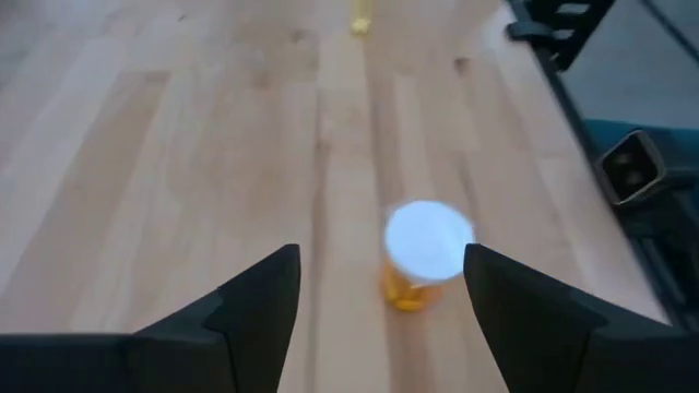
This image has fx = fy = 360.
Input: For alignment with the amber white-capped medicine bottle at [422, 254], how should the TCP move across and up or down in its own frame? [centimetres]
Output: right by 2.3 cm, down by 2.8 cm
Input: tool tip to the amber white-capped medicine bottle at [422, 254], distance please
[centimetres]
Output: approximately 6.6 cm
